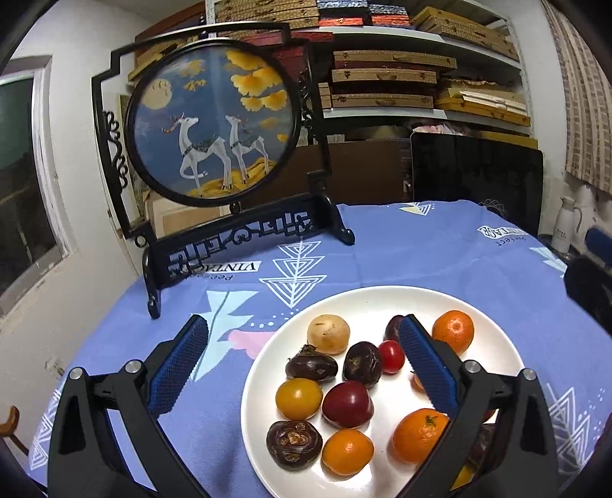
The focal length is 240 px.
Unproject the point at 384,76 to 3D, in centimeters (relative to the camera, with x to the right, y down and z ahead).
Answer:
(38.7, -82.2, 83.2)

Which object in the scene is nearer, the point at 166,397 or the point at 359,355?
the point at 166,397

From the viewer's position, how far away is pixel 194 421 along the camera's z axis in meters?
0.165

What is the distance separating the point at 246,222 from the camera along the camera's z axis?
1.348 feet

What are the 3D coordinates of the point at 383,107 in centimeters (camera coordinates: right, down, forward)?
(39.2, -69.9, 93.4)

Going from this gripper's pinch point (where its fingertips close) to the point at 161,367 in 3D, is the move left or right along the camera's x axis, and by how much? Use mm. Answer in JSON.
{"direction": "left", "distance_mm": 51}

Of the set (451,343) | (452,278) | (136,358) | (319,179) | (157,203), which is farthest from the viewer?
(157,203)

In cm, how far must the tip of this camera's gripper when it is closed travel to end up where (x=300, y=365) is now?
7.2

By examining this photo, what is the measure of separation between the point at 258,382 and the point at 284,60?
1138 mm

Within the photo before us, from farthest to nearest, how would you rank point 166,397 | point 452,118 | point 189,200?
point 452,118 > point 189,200 > point 166,397

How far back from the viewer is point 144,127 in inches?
10.65

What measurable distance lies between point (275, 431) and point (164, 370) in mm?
115

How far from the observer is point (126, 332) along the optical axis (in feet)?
0.901

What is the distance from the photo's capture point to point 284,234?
467mm

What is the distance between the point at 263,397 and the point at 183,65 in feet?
1.507

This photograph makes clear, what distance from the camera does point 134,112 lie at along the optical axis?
0.251 m

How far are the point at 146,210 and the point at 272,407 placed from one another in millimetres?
1412

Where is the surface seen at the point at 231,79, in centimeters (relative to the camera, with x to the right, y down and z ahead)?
(-11.7, -28.6, 30.0)

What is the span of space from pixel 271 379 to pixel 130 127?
40.0cm

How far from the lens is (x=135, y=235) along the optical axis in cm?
32.0

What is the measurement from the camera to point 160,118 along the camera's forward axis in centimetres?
27.8

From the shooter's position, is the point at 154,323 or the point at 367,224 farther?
the point at 367,224

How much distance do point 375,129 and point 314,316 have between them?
1.107 meters

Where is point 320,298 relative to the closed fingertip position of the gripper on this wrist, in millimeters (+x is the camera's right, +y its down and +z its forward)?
(24, 28, 182)

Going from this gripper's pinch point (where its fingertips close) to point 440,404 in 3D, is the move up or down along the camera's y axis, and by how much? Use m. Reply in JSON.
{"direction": "down", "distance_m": 0.019}

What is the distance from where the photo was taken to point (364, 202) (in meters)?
1.121

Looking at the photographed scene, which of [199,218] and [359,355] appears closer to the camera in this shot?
[359,355]
